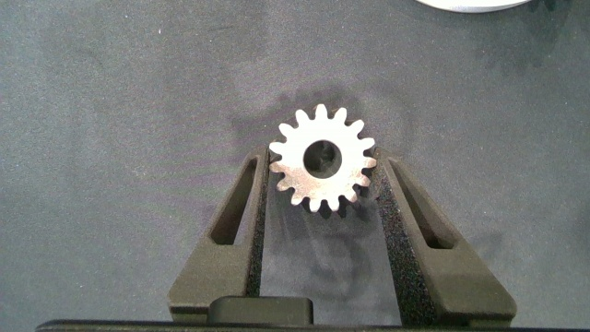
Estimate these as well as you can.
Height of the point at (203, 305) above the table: 0.082 m
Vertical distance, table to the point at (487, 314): 0.086 m
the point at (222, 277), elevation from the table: 0.077 m
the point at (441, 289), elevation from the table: 0.080 m
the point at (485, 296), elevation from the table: 0.082 m
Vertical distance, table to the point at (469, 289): 0.081 m
